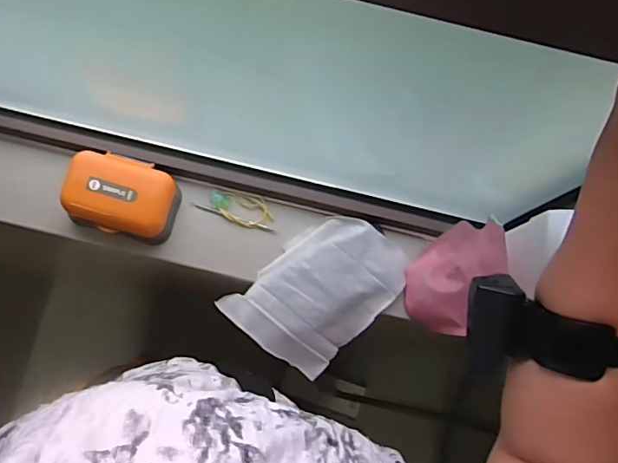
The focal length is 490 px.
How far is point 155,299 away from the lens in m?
1.439

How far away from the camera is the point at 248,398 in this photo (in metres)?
0.331

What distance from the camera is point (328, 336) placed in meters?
0.585

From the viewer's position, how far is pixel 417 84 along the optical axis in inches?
23.52

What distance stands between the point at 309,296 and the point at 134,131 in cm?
30.4

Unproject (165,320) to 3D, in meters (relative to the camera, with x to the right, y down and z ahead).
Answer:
(-0.442, 0.274, 1.439)

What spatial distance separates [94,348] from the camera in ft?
4.713

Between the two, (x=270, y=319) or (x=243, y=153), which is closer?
(x=270, y=319)

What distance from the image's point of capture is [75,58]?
0.579m

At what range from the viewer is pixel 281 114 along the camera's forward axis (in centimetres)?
63.0

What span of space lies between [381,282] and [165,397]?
363 mm

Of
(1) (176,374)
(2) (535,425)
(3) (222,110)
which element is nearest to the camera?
(2) (535,425)

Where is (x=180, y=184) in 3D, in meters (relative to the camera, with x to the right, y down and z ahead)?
(-0.159, -0.056, 0.601)

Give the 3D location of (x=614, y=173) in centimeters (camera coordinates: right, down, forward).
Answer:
(16.9, -2.9, 30.1)

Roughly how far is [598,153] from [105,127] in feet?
1.714

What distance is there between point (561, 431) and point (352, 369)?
3.939 ft

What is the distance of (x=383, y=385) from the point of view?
1.423 metres

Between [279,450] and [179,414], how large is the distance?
0.061 meters

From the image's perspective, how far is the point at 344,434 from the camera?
320 mm

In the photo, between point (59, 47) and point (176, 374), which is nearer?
point (176, 374)

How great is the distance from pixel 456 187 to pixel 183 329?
3.435 feet

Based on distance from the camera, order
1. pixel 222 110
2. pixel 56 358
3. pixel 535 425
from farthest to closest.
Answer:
1. pixel 56 358
2. pixel 222 110
3. pixel 535 425

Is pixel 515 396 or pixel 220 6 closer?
pixel 515 396
